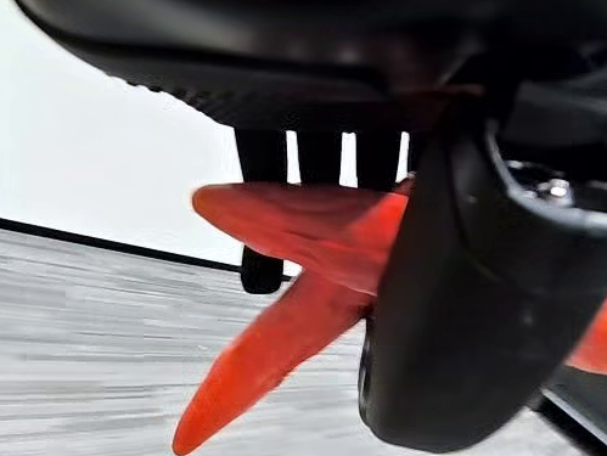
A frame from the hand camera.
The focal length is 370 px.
In this image, the depth of pixel (x=502, y=383) is roughly 6 centimetres.
Along the camera's viewing axis, pixel (x=321, y=315) is 11 centimetres out.
The depth gap between pixel (x=354, y=128) and the farther pixel (x=297, y=248) is 2 centimetres.
Looking through the camera, pixel (x=572, y=342) is about 6 centimetres away.
